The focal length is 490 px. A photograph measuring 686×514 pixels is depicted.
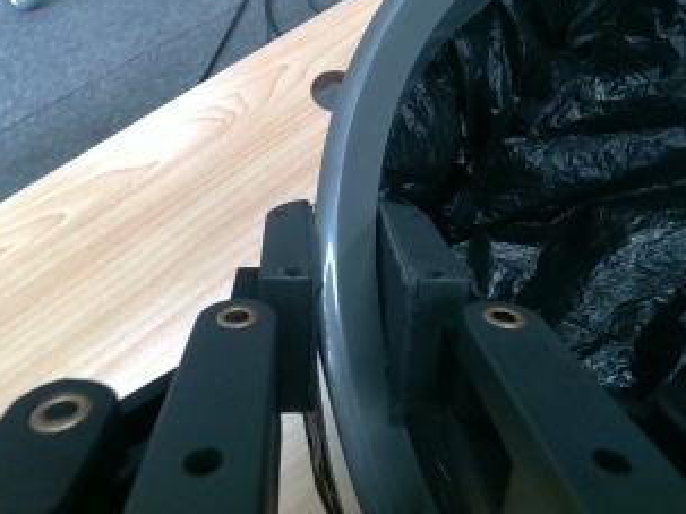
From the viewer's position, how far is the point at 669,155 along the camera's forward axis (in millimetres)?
190

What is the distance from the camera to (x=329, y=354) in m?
0.092

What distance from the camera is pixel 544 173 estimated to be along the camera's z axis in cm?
19.7

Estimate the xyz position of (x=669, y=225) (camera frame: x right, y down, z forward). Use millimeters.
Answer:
(127, -12, 198)

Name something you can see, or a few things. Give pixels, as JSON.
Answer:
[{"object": "ring", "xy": [338, 157]}]

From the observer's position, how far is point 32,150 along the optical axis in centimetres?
109.7

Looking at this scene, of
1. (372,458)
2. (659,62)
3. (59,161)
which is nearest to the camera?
(372,458)

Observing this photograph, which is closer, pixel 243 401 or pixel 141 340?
pixel 243 401

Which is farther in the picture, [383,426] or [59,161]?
[59,161]

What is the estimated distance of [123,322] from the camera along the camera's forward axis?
13.87 inches

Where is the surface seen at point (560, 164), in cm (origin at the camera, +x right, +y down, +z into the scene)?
(8.4, -3.6, 19.6)

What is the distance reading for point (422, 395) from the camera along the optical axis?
0.086 meters

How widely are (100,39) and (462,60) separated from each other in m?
1.373

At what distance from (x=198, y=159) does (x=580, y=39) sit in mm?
315

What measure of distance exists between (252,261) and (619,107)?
0.269 metres

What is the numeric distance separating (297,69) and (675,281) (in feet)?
1.215

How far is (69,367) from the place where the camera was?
33.6 cm

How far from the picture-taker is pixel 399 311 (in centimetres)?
8.5
